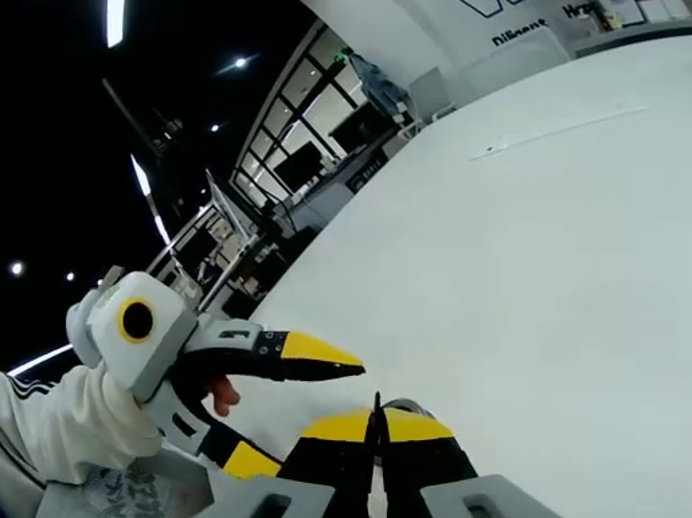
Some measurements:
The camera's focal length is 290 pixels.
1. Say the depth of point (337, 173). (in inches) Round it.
87 in.
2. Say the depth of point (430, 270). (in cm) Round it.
25 cm.
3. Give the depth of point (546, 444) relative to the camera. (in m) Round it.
0.08 m.
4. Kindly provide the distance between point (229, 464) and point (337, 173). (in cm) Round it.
223 cm.
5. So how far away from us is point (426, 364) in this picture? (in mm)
173 mm.
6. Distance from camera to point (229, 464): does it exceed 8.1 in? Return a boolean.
False
